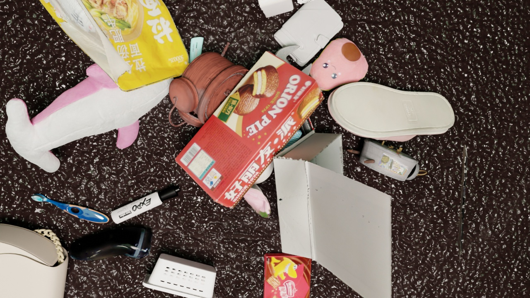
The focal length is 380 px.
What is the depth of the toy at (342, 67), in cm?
70.2
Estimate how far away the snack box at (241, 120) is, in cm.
60.8
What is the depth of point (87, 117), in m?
0.556
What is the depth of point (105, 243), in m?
0.647
